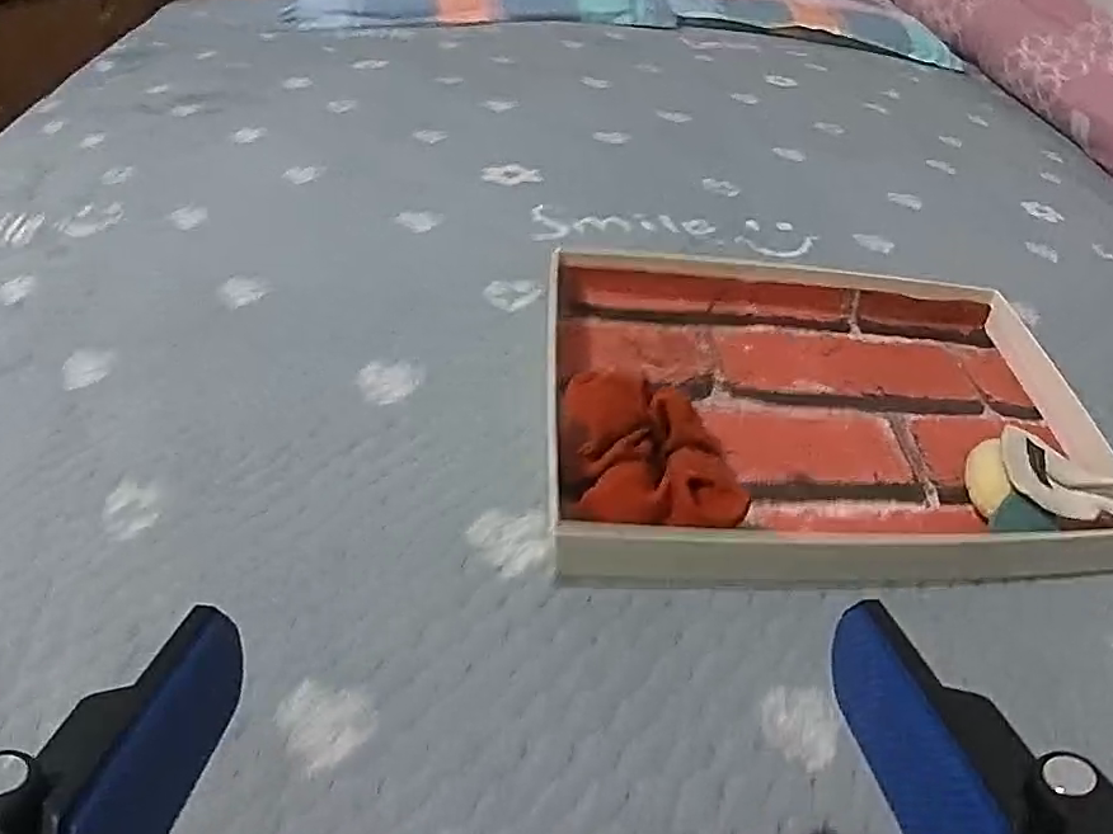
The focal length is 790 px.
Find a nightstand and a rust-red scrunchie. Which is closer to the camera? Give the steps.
Nightstand: pixel (26, 38), depth ≈ 132.2 cm
Rust-red scrunchie: pixel (648, 451), depth ≈ 35.7 cm
Comparison: 35.7 < 132.2
Closer: rust-red scrunchie
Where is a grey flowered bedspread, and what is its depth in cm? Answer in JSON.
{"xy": [280, 356], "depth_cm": 46.4}
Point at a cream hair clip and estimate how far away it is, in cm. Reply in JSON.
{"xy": [1074, 483], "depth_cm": 34.9}
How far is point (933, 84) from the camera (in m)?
1.150
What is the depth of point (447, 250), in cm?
57.6
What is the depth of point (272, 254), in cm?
56.7
